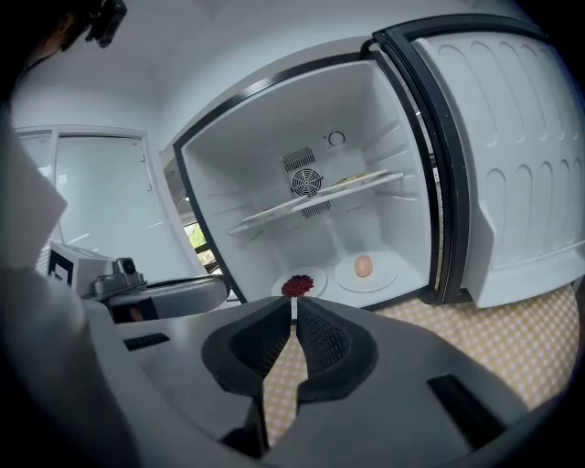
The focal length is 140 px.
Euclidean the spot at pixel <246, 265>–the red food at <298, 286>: 5.8 inches
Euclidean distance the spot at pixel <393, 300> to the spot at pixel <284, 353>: 10.3 inches
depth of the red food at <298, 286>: 13.9 inches
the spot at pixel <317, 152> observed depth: 13.9 inches
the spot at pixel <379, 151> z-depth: 9.4 inches
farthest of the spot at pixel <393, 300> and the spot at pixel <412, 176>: the spot at pixel <393, 300>
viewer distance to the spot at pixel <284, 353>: 10.0 inches
